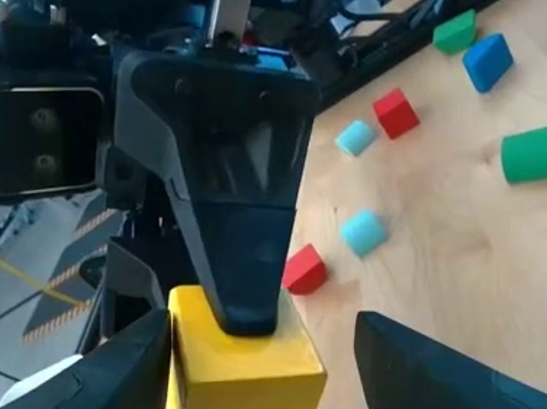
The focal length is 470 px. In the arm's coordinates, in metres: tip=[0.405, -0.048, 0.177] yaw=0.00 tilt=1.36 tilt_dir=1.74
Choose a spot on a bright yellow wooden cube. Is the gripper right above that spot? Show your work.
Bright yellow wooden cube: at (245, 386)
Where the gripper would land: (270, 334)
Gap right in the image ≈ -0.004 m
Gap up in the image ≈ -0.016 m
Image right, in the arm's axes = (cos(yaw), sin(yaw)) = (cos(0.00), sin(0.00)) = (1.000, 0.000)
Image up, in the arm's axes = (-sin(yaw), cos(yaw)) = (0.000, 1.000)
Move = gap right * image right + gap up * image up = -0.004 * (1.000, 0.000) + (-0.016) * (0.000, 1.000) = (-0.004, -0.016) m
Goal = tip + move = (0.405, -0.048) + (-0.004, -0.016) = (0.401, -0.064) m
Length of the move = sqrt((-0.004)^2 + (-0.016)^2) = 0.016 m
Lined up (within 0.02 m)? 0.016 < 0.02, so yes
